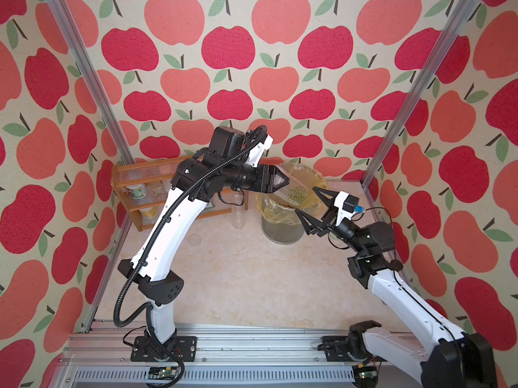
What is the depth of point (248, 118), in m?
1.017
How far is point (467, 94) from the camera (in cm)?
70.9
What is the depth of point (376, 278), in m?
0.553
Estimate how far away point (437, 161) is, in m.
0.805
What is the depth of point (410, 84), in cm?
89.6
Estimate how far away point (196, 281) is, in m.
0.907
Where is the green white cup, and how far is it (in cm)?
(139, 191), 92.9 cm
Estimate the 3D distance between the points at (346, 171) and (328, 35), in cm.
63.9
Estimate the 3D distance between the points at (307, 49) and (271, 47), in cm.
12.9
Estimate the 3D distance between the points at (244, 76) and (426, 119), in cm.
68.2
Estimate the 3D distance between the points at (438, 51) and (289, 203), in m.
0.727
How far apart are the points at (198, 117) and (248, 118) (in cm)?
21.4
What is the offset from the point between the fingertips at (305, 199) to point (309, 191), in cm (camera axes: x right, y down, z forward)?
1.3, -2.0, 0.1
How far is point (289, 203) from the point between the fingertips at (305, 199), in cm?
4.3
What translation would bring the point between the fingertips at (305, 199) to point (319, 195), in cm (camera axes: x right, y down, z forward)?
4.9, -1.0, 2.5
